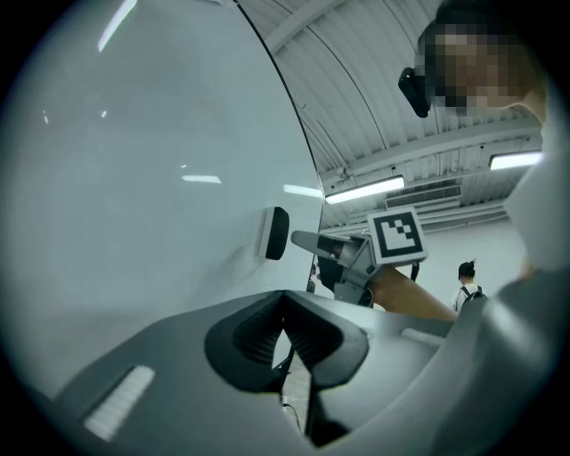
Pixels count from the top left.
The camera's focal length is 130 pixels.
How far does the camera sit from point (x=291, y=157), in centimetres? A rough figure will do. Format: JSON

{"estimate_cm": 36}

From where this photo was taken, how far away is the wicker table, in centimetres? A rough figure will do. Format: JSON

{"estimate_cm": null}

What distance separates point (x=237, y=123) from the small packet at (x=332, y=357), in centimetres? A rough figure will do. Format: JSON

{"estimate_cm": null}

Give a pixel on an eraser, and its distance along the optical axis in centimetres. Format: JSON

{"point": [276, 234], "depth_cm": 27}

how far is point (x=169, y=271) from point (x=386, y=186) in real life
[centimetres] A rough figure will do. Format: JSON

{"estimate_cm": 182}

